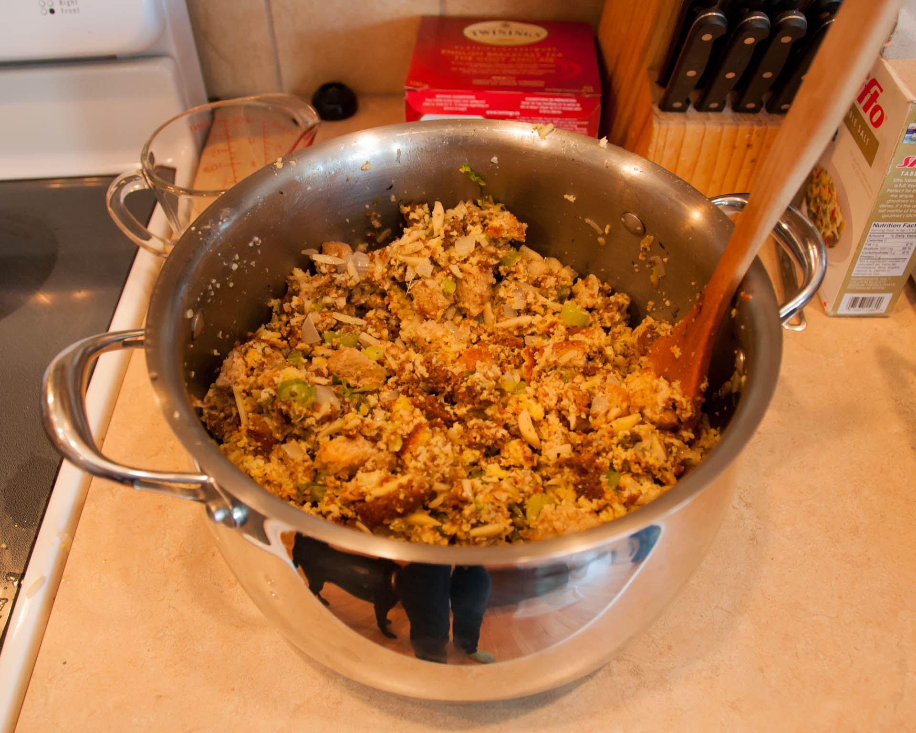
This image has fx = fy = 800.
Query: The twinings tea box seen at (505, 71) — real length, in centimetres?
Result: ~13.5 centimetres
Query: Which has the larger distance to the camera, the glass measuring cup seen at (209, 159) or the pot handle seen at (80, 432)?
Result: The glass measuring cup
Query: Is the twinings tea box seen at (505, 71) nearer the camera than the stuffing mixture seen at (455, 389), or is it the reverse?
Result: The stuffing mixture
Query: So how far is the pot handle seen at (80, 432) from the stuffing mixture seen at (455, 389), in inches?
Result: ~7.1 inches
